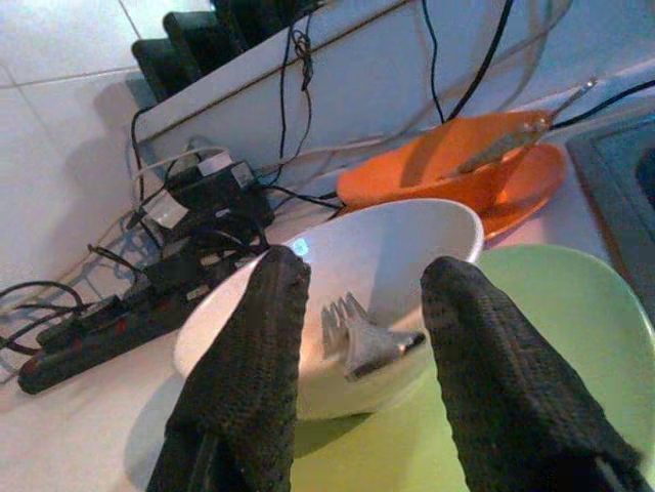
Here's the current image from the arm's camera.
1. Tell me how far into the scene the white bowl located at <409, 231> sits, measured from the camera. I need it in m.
0.232 m
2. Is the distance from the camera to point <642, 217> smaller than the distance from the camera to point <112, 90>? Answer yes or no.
yes
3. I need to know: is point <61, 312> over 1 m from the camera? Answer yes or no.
no
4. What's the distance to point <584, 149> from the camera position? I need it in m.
0.384 m
